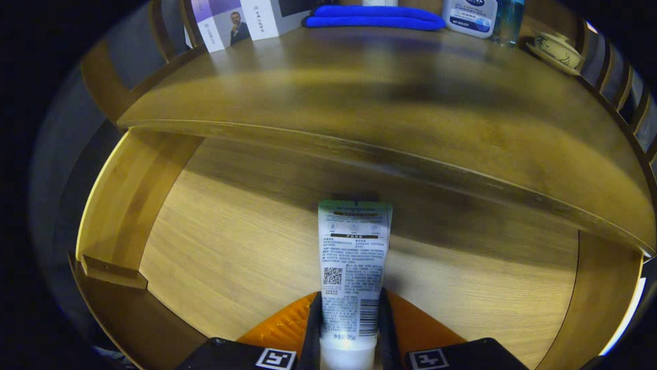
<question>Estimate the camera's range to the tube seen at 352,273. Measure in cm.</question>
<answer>About 10.7 centimeters.</answer>
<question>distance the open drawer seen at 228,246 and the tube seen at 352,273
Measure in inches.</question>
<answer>It comes to 5.0 inches.</answer>
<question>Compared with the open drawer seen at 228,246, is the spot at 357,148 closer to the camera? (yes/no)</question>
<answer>yes</answer>
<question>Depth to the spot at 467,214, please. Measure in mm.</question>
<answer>It's 157 millimeters away.</answer>
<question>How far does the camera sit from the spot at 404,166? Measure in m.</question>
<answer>Its depth is about 0.069 meters.</answer>
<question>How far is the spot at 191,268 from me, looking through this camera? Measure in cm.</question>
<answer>About 17.5 centimeters.</answer>
